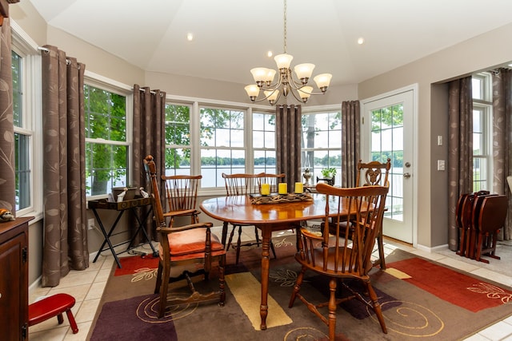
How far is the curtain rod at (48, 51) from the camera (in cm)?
234.6
